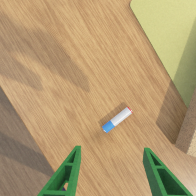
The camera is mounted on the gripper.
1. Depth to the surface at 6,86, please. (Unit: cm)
24.7 centimeters
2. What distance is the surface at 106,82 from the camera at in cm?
24.3 centimeters
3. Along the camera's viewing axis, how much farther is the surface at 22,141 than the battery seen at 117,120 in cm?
90.1 centimeters
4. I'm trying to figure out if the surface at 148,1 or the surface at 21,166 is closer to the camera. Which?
the surface at 148,1
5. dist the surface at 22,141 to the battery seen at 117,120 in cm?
106.3 centimeters
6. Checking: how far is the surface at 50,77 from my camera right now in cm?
24.5 centimeters
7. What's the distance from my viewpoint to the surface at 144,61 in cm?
24.1 centimeters
